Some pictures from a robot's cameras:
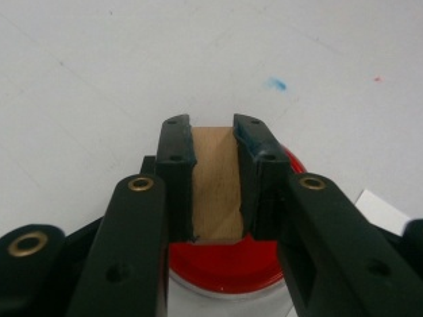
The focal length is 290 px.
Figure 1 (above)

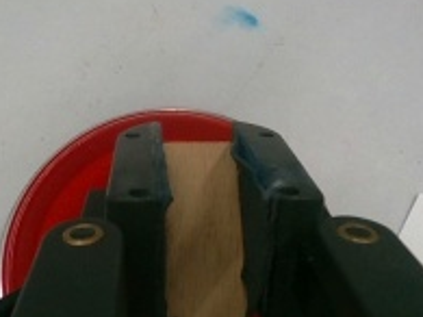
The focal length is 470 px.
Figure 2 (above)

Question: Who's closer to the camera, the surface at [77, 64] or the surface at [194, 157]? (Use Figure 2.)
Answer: The surface at [194, 157]

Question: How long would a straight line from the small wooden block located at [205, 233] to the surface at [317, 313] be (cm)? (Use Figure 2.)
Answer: Approx. 2.6 cm

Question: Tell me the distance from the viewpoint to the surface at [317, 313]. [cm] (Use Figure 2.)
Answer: Approx. 7.6 cm

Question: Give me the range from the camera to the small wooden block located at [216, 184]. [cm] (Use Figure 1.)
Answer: Approx. 9.7 cm

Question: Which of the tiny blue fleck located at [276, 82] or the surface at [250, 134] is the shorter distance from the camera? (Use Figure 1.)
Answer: The surface at [250, 134]

